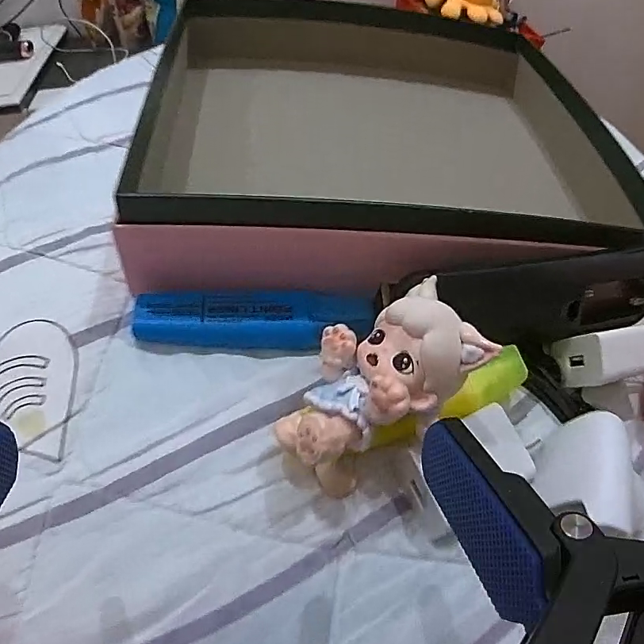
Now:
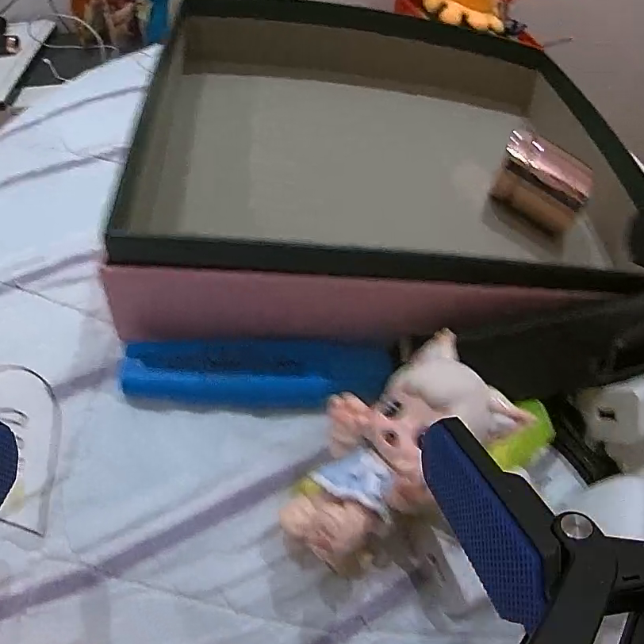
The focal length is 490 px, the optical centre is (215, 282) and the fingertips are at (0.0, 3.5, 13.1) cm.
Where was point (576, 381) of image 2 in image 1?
[550, 331]
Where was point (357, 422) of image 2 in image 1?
[345, 347]
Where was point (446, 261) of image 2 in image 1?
[429, 212]
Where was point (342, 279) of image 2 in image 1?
[333, 231]
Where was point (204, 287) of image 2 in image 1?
[207, 241]
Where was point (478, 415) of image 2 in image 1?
[451, 343]
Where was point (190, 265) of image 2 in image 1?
[195, 222]
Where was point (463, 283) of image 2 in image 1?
[444, 234]
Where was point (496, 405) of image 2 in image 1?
[468, 336]
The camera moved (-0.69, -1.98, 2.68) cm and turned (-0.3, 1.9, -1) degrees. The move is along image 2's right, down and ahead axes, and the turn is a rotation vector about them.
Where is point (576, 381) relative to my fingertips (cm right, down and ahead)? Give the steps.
Match in image 1: (550, 331)
Lens distortion: too large to triangulate
Depth by eye ≈ 15.8 cm
Right of the camera ≈ 14.9 cm
Down from the camera ≈ 4.1 cm
Offset = (right, down, depth) - fingertips = (14.9, 4.1, 15.8) - (0.0, 3.5, 13.1) = (14.9, 0.6, 2.7) cm
Between the fingers? no
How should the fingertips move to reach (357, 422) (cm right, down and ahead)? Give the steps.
Match in image 1: (345, 347)
Lens distortion: too large to triangulate
Depth by eye ≈ 14.1 cm
Right of the camera ≈ 4.4 cm
Down from the camera ≈ 4.3 cm
Offset = (right, down, depth) - fingertips = (4.4, 4.3, 14.1) - (0.0, 3.5, 13.1) = (4.4, 0.8, 1.0) cm
Between the fingers? maybe
